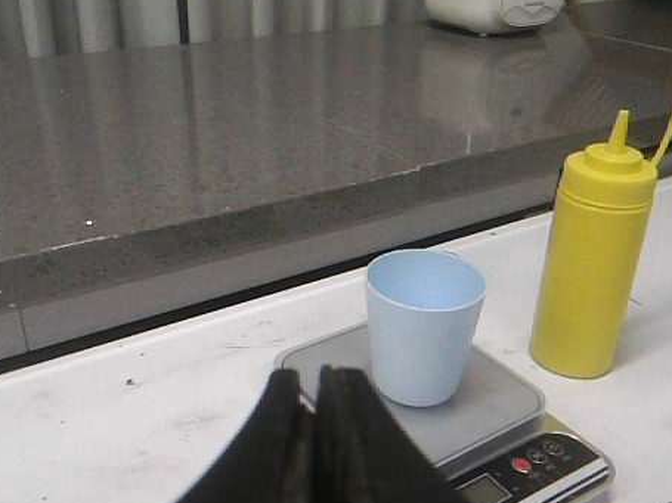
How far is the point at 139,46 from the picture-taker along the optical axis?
116.2 cm

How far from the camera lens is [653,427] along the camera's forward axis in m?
0.520

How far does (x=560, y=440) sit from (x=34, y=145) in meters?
0.570

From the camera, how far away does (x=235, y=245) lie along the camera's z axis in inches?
24.49

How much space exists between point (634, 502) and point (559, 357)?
13.2 cm

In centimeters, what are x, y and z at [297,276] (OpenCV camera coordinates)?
(-3.7, 2.4, 68.7)

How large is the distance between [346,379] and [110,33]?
3.722 feet

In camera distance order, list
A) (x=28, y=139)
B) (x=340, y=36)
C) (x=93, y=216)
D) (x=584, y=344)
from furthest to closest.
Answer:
(x=340, y=36) → (x=28, y=139) → (x=93, y=216) → (x=584, y=344)

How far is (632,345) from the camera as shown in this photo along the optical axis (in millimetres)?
609

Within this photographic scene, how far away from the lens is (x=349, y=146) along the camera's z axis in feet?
2.467

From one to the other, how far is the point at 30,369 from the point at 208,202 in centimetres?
19.4

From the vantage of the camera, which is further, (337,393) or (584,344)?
(584,344)

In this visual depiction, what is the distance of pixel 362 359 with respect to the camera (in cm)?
51.8

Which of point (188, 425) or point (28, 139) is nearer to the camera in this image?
point (188, 425)

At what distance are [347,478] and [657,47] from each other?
130.5 centimetres

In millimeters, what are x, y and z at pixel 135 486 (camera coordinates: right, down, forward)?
(-127, 149, 457)

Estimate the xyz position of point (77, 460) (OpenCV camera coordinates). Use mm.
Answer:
(-170, 138, 475)

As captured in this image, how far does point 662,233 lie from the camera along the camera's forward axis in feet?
2.645

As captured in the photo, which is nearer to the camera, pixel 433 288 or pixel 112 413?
pixel 433 288

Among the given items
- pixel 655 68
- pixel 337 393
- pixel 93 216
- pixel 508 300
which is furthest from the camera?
pixel 655 68

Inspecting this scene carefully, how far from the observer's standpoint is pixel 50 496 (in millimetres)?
448

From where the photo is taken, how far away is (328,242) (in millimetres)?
688

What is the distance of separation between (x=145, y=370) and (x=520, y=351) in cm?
30.3
